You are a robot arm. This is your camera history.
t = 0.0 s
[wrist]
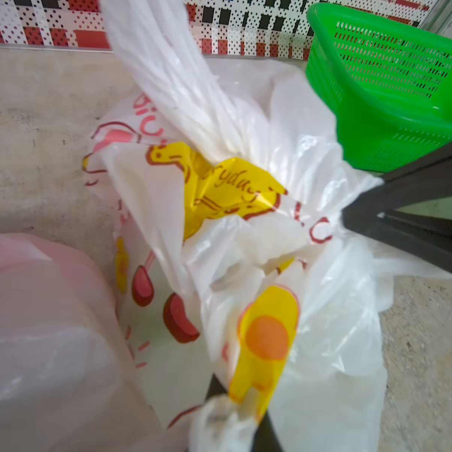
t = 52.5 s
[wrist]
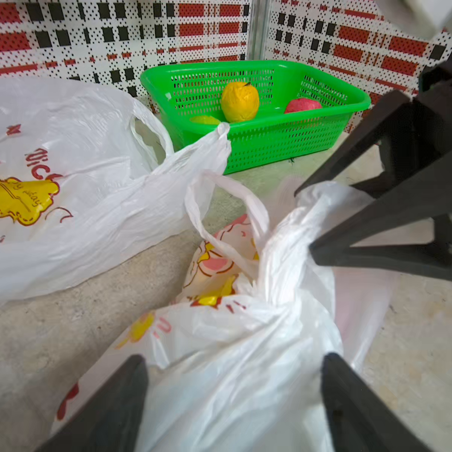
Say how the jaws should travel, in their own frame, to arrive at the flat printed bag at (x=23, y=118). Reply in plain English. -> 0.256 m left, 0.055 m up and 0.270 m forward in the gripper frame.
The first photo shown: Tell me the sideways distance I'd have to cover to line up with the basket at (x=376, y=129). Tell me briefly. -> About 0.157 m right, I think.
